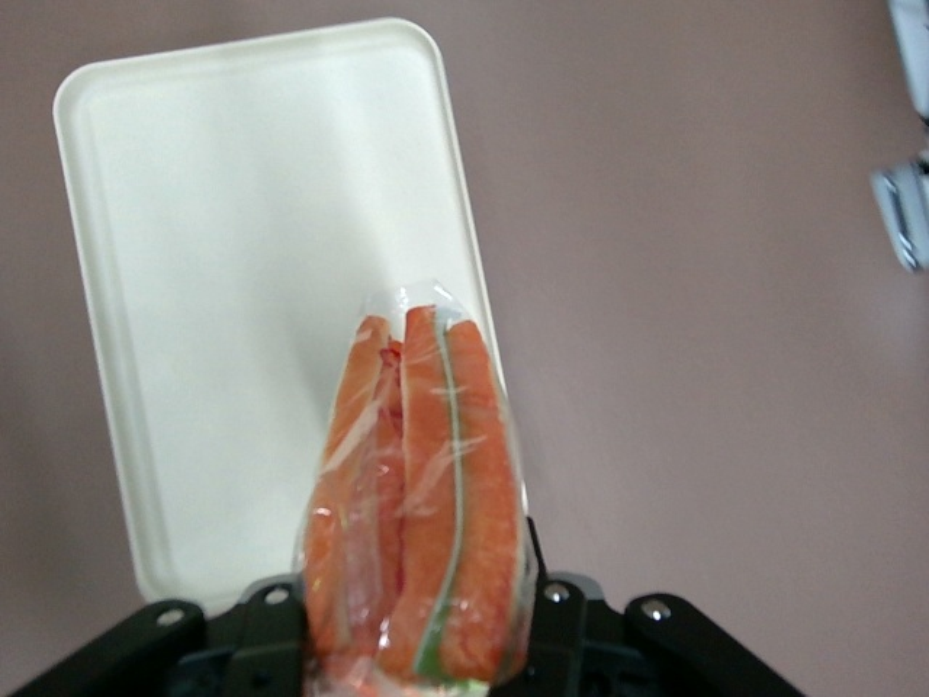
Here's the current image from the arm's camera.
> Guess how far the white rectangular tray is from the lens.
38.8 cm
